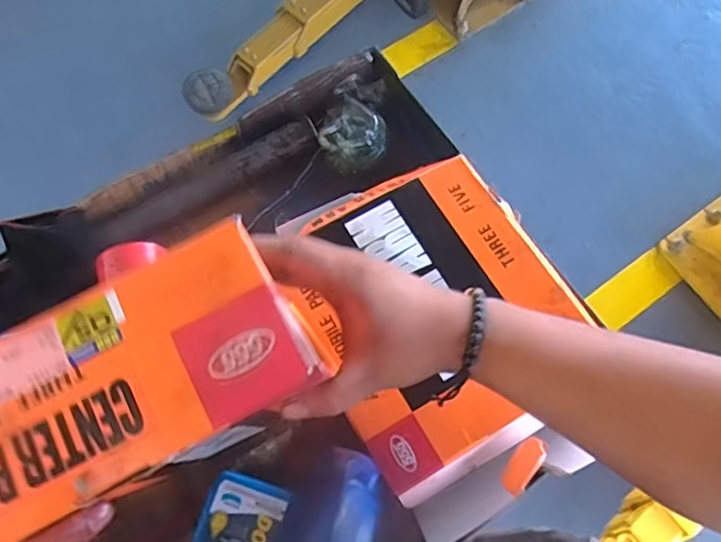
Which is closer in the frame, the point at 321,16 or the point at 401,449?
the point at 401,449

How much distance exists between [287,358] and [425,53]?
159.3 cm

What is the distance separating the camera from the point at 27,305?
1.858 feet

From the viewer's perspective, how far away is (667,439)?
0.330m

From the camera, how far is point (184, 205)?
0.617m

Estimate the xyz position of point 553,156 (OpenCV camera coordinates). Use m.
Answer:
(0.530, -0.314, 1.685)

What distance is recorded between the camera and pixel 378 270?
0.371m

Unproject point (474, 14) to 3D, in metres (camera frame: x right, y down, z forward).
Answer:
(0.313, -0.705, 1.689)

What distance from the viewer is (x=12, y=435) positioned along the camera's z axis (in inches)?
10.16

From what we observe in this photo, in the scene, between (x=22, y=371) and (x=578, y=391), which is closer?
(x=22, y=371)

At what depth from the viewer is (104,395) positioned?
262mm

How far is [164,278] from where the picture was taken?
0.917 feet

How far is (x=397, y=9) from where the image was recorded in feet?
5.580

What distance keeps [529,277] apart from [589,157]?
1242mm

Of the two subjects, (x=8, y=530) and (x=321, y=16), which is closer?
(x=8, y=530)

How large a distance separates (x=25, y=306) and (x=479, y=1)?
1.501 m

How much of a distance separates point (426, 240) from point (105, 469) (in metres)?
0.355

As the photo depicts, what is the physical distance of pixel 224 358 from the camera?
264 millimetres

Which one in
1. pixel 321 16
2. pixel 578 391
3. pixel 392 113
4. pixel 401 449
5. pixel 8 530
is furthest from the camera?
pixel 321 16

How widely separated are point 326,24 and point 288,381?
1.510m

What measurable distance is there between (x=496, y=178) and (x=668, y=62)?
0.535 metres

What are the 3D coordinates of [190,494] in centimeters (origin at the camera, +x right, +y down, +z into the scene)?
(-15.4, 20.2, 55.7)

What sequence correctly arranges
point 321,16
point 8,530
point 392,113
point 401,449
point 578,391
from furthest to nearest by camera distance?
point 321,16, point 392,113, point 401,449, point 578,391, point 8,530
